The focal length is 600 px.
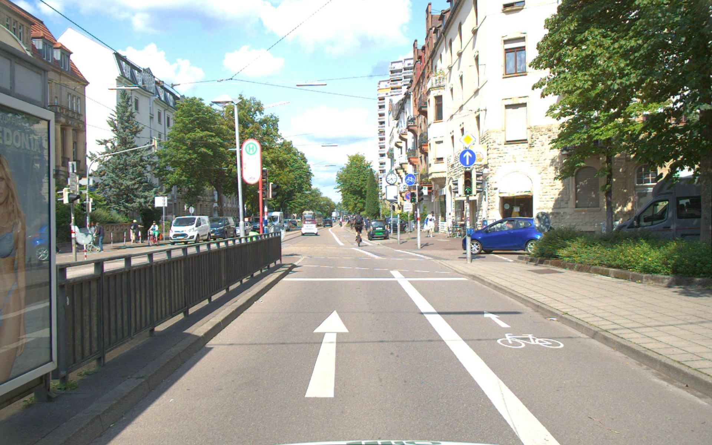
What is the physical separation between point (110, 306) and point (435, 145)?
4356 centimetres

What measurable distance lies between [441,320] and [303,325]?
2.09m

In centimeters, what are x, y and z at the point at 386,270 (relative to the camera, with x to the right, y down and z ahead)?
(73, 145, 1756)

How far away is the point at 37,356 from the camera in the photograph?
14.0 feet

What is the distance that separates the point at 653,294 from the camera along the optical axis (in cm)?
1037

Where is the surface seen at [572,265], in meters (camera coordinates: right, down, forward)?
(5.52, 1.16, 15.65)

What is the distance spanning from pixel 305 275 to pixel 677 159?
10178 mm

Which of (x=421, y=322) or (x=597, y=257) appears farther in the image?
(x=597, y=257)

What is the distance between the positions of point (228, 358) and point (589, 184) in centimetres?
2787

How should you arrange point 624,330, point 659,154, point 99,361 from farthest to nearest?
point 659,154 > point 624,330 > point 99,361

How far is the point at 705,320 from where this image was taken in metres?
8.03

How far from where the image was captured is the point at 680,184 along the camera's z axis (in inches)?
705

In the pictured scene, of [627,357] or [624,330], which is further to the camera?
[624,330]

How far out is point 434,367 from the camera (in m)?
6.18

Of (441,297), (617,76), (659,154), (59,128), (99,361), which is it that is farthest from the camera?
(659,154)

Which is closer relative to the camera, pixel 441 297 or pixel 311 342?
pixel 311 342

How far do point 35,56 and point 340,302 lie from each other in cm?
735

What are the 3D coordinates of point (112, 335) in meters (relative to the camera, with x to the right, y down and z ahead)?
(-2.39, 1.06, 5.75)

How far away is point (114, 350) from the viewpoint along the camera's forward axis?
5.84 metres

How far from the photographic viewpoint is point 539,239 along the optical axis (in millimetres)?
19560

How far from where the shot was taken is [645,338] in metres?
7.21

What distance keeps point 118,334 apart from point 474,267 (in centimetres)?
1375

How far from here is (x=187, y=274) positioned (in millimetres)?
8414
